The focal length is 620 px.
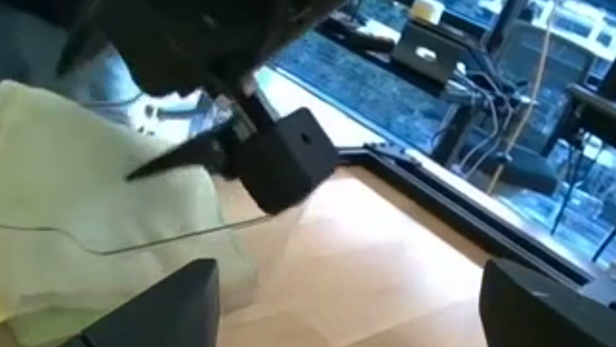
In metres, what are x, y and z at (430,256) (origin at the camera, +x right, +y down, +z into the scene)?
(0.126, 0.086, 0.639)

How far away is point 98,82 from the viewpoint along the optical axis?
33.7 centimetres

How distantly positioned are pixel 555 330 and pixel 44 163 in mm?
290

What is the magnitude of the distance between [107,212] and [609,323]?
288mm

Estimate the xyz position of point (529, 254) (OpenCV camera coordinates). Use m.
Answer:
(0.246, 0.091, 0.689)

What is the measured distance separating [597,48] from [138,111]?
10.371 feet

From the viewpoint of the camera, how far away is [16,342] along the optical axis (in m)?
0.34

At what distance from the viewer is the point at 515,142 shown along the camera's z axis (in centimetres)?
244.2

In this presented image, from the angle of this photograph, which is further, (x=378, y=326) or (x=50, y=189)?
(x=378, y=326)

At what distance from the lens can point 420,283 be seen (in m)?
0.58

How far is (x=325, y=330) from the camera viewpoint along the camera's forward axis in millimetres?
455

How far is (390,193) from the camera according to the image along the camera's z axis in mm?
761

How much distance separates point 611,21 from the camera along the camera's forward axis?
3027mm

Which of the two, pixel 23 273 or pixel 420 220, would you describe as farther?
pixel 420 220

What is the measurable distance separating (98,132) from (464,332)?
351 millimetres

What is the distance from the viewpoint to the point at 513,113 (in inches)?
92.06

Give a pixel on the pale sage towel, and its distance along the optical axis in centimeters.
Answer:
(69, 168), 32.1 centimeters

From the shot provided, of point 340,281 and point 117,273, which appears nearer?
point 117,273
